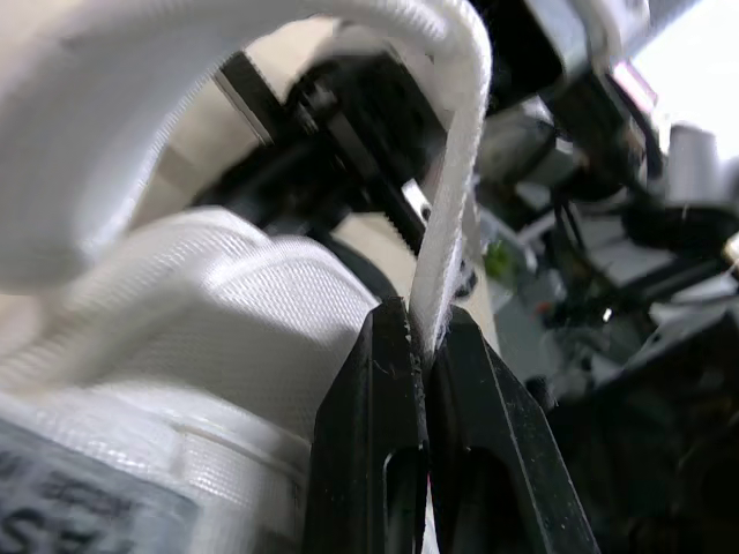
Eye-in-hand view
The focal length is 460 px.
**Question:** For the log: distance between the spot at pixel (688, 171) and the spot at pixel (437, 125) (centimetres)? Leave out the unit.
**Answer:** 22.6

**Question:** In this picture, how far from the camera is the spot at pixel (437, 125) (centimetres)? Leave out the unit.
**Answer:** 14.4

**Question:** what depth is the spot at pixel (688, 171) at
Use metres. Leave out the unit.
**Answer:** 0.281

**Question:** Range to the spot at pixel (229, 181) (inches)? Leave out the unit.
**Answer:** 5.3

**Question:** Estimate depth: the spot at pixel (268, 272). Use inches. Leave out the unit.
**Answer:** 3.7

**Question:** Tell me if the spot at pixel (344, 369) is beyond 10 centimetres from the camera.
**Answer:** No.

